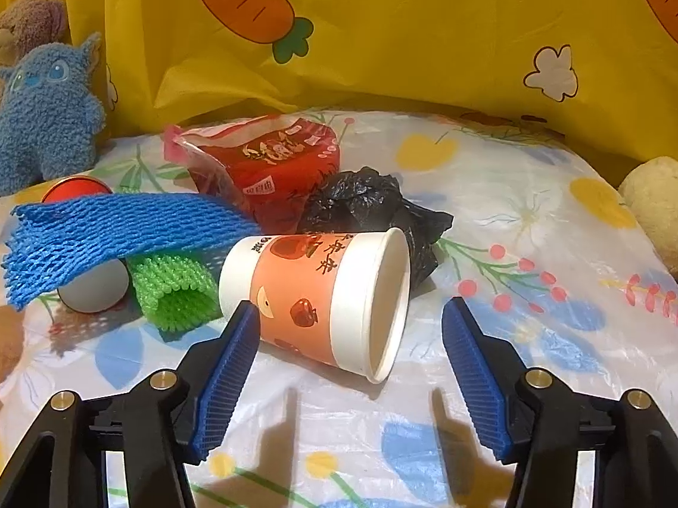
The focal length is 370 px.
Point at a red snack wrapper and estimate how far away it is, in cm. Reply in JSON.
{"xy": [267, 162], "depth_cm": 25.0}
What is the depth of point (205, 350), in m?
0.086
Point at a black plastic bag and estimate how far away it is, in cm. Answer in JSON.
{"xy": [368, 204], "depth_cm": 21.3}
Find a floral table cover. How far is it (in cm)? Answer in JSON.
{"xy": [529, 198], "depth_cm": 28.5}
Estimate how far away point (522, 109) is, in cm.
36.3
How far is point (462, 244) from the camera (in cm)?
25.3
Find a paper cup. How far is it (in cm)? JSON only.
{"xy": [321, 293], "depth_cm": 14.6}
